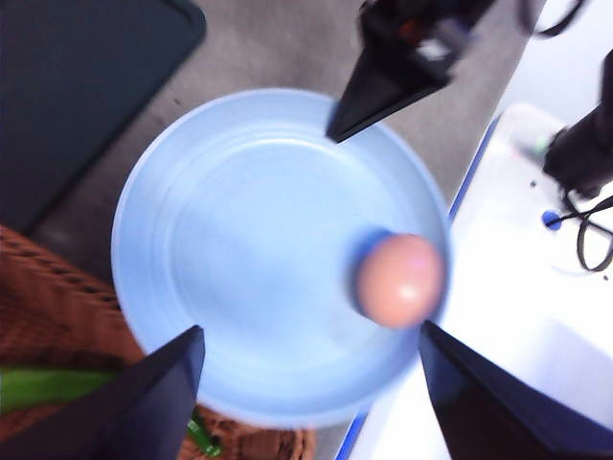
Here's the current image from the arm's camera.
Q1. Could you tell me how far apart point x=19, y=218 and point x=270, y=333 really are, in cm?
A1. Approx. 21.5cm

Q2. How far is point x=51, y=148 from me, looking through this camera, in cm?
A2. Approx. 34.4cm

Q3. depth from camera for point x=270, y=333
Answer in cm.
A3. Approx. 25.6cm

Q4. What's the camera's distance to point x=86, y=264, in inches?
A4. Approx. 12.7in

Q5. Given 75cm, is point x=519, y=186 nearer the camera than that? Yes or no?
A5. Yes

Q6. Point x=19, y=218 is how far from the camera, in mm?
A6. Approx. 322mm

